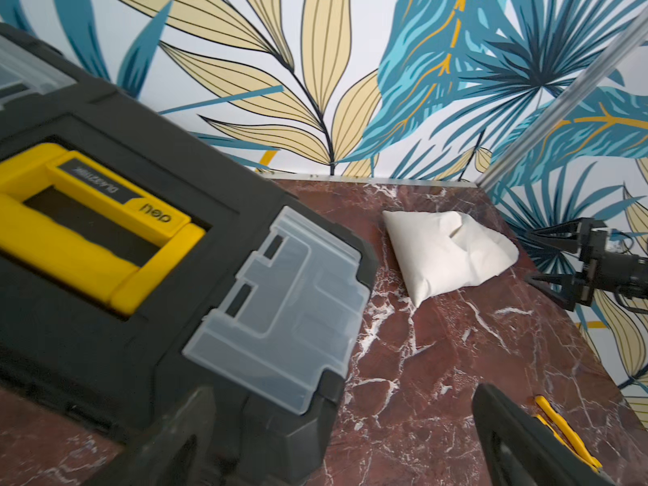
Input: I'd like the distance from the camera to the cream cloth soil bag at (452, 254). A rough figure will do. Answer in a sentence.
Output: It's about 46 cm away.
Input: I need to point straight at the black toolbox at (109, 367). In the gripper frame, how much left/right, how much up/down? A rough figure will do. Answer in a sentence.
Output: Move the gripper 12 cm to the left and 3 cm down.
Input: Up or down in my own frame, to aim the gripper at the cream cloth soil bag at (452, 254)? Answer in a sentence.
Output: It's down in the gripper's frame.
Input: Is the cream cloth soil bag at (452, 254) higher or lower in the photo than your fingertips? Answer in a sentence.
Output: In the photo, the cream cloth soil bag at (452, 254) appears higher than the fingertips.
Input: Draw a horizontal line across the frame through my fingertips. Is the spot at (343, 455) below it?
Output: Yes.
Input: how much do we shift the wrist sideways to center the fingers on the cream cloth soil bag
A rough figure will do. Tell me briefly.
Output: Roughly 18 cm to the right.
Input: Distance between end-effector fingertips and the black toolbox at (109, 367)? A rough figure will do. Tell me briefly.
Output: Around 13 cm, I'd say.
